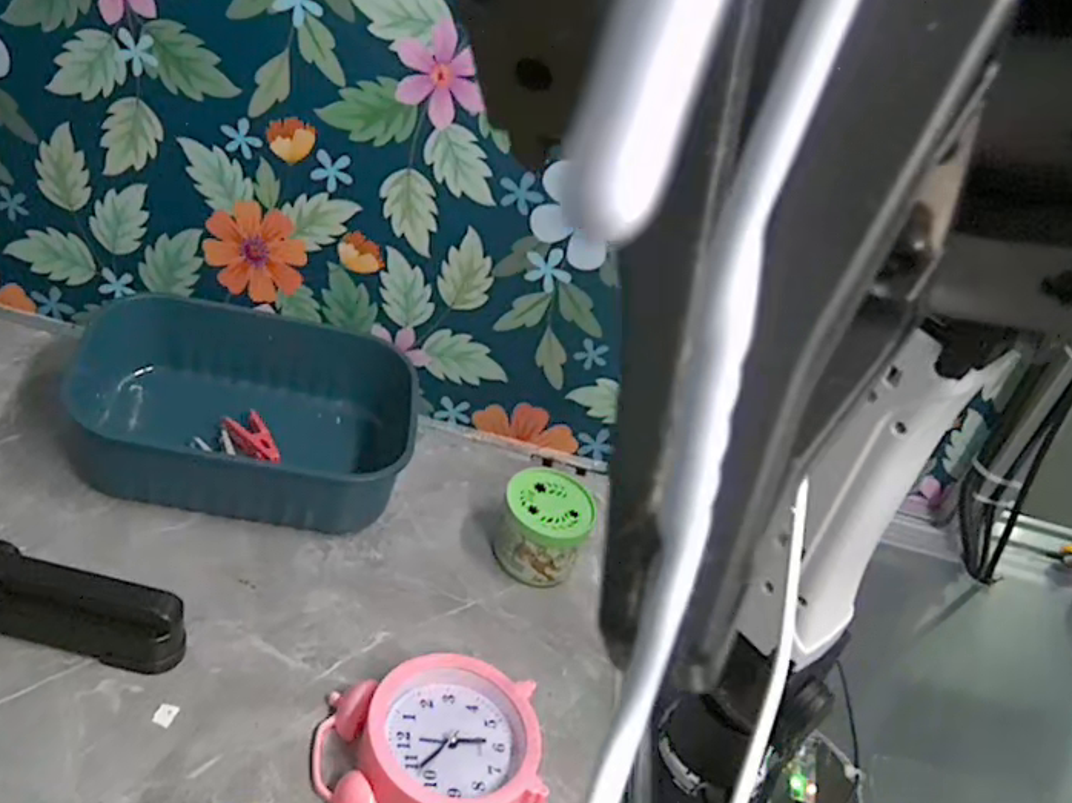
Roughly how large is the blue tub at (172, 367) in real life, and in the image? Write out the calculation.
Actual size ≈ 26.4 cm
Edge pixels: (63, 382), (412, 442)
Size in the image = √((412 − 63)² + (442 − 382)²) = 354 px
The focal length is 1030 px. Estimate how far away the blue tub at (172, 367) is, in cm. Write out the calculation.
Distance from the camera = focal length × actual size ÷ size in the image = 1030 × 26.4 ÷ 354 = 76.8 cm
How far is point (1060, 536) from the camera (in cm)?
95.7
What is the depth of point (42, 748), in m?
0.591
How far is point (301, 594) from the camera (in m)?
0.719
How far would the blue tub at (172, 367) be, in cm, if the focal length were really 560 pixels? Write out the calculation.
Distance from the camera = focal length × actual size ÷ size in the image = 560 × 26.4 ÷ 354 = 41.8 cm
